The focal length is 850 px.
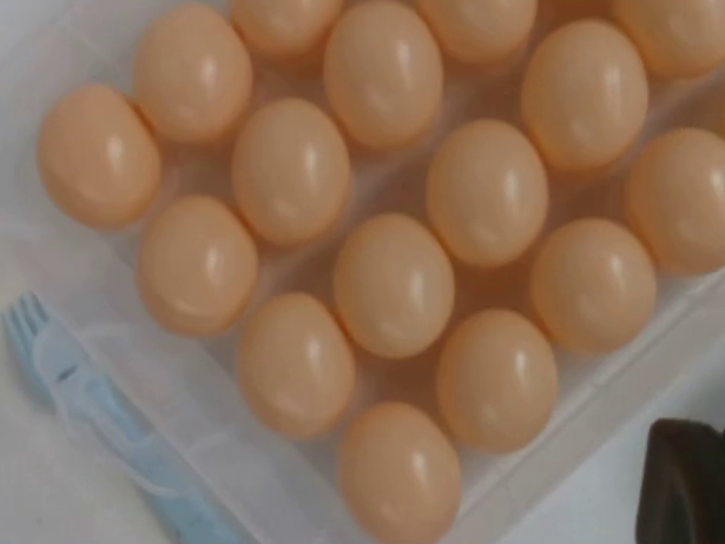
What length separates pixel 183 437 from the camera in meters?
0.35

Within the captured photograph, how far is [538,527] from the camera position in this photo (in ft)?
1.07

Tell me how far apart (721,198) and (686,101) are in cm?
4.4

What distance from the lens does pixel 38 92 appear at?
338mm

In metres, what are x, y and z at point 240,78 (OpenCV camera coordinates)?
(-0.043, -0.068, 0.307)

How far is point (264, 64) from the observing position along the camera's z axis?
0.32 meters

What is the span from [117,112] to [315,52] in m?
0.07

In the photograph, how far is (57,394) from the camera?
0.36 metres

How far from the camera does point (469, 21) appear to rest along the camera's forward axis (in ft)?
0.95

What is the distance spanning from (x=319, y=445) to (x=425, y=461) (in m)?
0.07

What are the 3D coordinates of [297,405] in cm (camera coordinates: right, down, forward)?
(-2.2, 4.6, 28.9)

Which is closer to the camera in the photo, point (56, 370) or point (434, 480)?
point (434, 480)

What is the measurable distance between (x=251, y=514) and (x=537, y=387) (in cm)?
13.4

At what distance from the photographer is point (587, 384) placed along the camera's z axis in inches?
12.10

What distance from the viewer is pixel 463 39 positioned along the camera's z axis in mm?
294

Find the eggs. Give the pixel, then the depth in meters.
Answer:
(395,282), 0.272 meters
